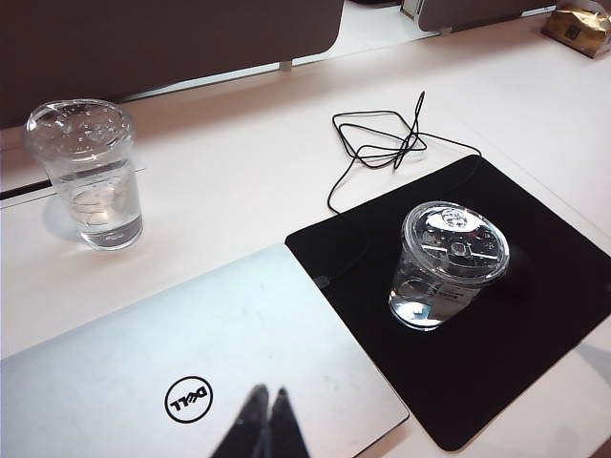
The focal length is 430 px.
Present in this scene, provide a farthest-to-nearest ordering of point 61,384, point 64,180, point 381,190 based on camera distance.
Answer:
point 381,190
point 64,180
point 61,384

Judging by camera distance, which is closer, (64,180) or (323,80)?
(64,180)

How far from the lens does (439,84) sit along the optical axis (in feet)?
2.686

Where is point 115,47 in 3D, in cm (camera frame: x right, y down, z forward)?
(-26.9, -24.8, 59.0)

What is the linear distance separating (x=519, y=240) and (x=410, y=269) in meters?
0.250

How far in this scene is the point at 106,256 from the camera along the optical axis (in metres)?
0.489

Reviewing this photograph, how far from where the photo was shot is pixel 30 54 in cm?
54.1

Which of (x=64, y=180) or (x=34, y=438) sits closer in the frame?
(x=34, y=438)

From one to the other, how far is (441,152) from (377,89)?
187 mm

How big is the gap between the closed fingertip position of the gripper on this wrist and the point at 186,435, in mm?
314

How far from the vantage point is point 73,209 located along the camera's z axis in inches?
17.29

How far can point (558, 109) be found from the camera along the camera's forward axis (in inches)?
31.84

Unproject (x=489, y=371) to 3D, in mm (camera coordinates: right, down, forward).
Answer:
(180, 145, 447)

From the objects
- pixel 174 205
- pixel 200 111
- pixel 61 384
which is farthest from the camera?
pixel 200 111

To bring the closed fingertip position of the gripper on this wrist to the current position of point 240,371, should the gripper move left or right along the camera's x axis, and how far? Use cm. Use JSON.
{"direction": "left", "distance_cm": 5.9}

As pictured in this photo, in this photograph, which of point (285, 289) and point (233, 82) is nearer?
point (285, 289)

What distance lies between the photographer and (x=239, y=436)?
0.081m

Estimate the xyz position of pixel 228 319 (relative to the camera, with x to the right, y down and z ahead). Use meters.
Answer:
(-0.085, 0.090, 0.436)

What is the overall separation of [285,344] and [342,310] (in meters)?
0.079

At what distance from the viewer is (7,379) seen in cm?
37.3

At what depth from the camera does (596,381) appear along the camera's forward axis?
17.98 inches

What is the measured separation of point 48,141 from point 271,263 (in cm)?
24.2

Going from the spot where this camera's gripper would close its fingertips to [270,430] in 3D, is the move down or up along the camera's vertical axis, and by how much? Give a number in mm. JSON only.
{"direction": "down", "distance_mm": 133}

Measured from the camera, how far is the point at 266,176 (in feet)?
1.978

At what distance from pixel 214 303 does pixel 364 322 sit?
0.159 m

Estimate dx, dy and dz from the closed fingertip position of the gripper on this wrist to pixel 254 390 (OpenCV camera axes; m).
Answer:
(-0.044, 0.107, 0.298)

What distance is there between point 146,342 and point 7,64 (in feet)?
1.317
